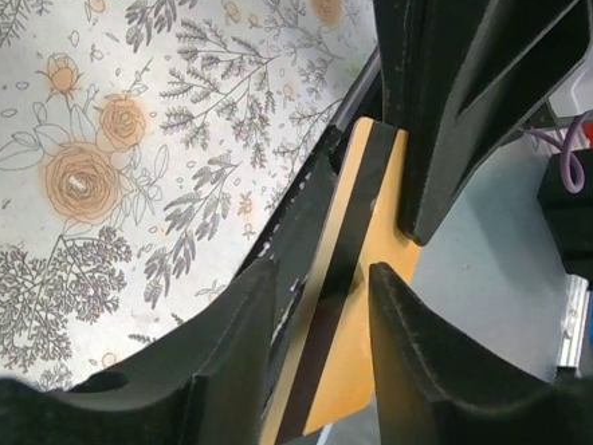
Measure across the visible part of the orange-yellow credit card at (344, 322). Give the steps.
Actual span: about 8.3 cm
Endpoints: (309, 433), (405, 133)
Apparent span = sqrt((405 - 309)^2 + (433 - 133)^2) = 315 px
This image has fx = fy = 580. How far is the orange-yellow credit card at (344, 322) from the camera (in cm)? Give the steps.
Depth = focal length * actual span / apparent span = 580 * 8.3 / 315 = 15.3 cm
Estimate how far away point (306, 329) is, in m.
0.144
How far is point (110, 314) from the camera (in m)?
0.295
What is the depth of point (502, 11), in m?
0.150
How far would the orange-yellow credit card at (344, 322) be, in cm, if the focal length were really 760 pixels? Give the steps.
Depth = focal length * actual span / apparent span = 760 * 8.3 / 315 = 20.0 cm
